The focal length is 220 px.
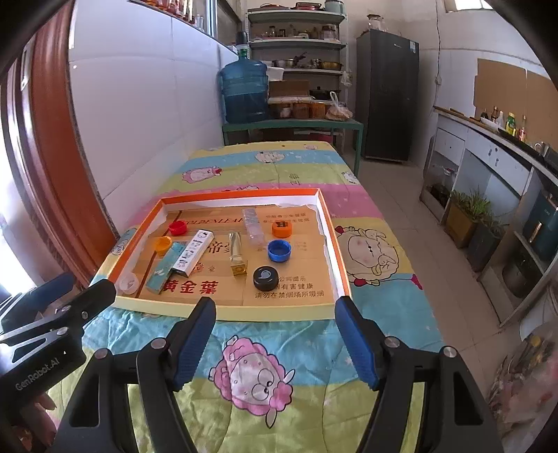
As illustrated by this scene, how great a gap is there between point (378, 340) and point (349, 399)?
0.407 ft

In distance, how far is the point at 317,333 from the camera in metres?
0.20

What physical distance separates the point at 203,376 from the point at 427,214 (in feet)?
5.30

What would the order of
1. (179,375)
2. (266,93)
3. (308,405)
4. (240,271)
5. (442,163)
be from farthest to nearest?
1. (442,163)
2. (266,93)
3. (240,271)
4. (308,405)
5. (179,375)

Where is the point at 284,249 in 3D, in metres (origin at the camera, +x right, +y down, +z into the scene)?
(0.010, 0.008, 0.285)

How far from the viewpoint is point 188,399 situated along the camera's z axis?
0.483 feet

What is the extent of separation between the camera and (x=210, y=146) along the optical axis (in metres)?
0.91

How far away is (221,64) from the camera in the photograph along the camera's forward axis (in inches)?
35.75

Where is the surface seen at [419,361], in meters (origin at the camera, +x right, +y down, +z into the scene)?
(0.058, 0.048, 0.064)

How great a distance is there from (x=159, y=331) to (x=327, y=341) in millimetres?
183

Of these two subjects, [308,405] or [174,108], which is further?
[174,108]

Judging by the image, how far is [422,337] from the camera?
0.594 feet

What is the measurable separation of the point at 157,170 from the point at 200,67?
595 mm

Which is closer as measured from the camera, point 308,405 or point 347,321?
point 347,321

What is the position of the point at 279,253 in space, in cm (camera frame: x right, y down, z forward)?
(0.2, 1.3, 28.1)

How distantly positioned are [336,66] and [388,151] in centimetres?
106.7

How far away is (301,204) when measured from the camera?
1.221 ft

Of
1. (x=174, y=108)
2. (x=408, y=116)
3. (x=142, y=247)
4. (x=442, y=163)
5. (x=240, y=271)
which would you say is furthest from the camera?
(x=408, y=116)

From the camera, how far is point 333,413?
13.8 centimetres

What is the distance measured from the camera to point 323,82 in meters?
1.83

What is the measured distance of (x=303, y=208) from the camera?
0.36 m

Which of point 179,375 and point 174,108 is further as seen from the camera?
point 174,108

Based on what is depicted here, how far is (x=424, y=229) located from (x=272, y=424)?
4.570 ft
